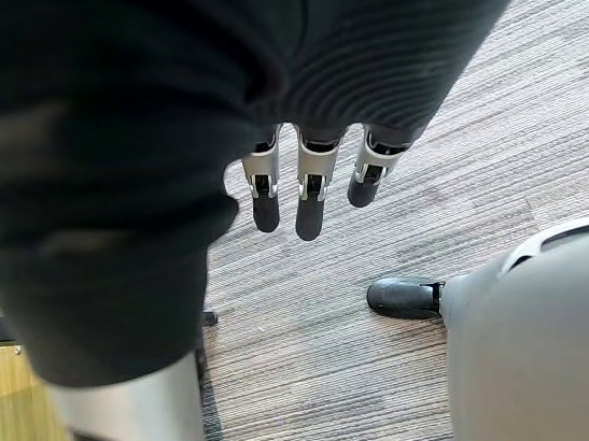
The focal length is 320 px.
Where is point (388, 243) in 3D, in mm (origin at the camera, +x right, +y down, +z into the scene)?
(161, 41, 559)

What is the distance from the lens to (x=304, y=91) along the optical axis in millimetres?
67

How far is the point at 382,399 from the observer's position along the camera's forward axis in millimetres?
508

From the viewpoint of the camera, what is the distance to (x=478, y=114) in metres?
0.565

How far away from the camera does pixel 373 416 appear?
1.660 ft

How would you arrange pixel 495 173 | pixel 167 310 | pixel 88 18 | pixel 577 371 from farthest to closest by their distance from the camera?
pixel 495 173, pixel 577 371, pixel 167 310, pixel 88 18

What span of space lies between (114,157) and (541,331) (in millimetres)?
159

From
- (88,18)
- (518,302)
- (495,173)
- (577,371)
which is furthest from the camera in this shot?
(495,173)

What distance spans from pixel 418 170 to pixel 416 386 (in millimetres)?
357

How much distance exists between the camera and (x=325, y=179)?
0.152 m

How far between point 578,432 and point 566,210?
0.493 metres

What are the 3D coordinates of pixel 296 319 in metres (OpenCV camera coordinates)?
(0.004, 0.181, 0.575)

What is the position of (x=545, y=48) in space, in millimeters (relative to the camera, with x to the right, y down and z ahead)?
(414, -283, 556)

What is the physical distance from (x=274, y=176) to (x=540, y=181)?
54.2cm

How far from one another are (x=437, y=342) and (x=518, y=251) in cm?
35.0

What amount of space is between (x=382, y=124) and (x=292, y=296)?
0.525 m

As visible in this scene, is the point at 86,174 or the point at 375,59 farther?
the point at 375,59

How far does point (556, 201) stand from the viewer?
500 millimetres

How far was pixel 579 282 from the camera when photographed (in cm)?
12.5

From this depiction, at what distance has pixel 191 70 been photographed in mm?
42

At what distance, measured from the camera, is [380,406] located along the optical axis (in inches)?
19.94

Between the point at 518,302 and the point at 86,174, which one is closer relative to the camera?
the point at 86,174

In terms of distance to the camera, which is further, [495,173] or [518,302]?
[495,173]
